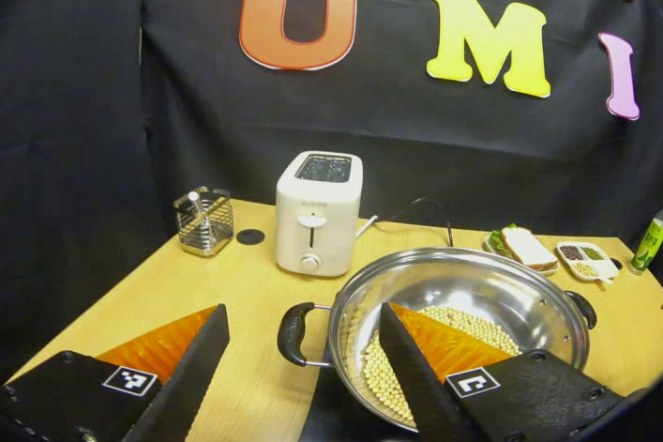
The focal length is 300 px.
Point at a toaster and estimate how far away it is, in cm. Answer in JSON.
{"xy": [321, 176], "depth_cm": 44.1}
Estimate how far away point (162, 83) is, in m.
0.641
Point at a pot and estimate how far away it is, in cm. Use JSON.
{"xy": [471, 280], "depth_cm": 29.9}
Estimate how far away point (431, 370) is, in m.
0.080
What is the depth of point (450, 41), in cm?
58.9
